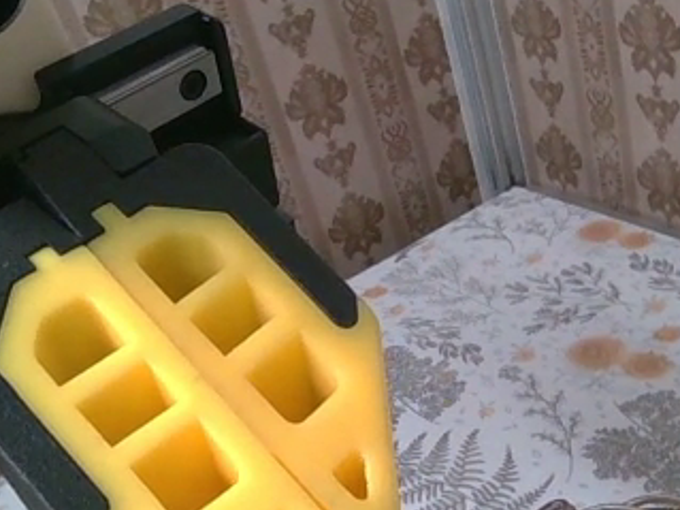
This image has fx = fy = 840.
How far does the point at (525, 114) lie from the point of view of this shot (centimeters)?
88.7 cm
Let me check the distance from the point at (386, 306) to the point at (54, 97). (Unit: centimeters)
61.6 cm
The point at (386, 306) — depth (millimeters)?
751 mm
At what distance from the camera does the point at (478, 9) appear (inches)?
33.4 in
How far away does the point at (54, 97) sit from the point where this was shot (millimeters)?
147 mm
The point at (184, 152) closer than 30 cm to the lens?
yes
